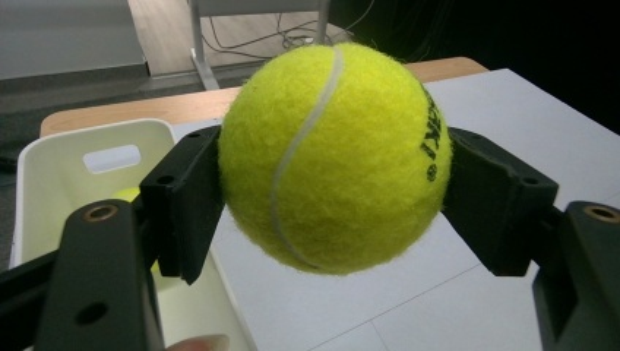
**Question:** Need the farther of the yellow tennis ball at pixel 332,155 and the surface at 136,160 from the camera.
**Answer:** It would be the surface at 136,160.

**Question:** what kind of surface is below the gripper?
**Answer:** table covered in white sheets

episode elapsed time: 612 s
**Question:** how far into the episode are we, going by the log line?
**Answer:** 612 s

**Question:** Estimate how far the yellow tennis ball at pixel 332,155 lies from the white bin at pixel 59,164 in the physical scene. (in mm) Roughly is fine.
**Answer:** approx 256 mm

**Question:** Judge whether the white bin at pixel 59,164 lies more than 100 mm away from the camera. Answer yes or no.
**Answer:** yes

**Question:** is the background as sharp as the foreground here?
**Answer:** no, it's a bit softer

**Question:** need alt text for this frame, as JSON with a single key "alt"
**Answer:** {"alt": "Black gripper jaws holding a yellow-green tennis ball over a white-covered table, beside a pale plastic bin"}

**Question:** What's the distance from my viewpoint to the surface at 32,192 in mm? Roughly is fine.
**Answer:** It's roughly 207 mm from the lens.

